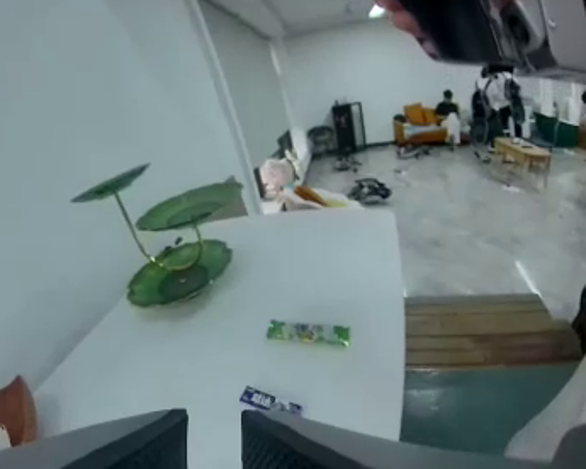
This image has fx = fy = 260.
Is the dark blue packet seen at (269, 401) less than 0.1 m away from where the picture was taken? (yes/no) no
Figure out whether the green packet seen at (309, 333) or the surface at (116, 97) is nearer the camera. The nearer one is the green packet seen at (309, 333).
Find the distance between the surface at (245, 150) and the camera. 1.83 m.
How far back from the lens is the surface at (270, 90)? The depth is 3.77 m.
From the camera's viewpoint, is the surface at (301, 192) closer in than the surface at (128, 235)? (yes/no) no
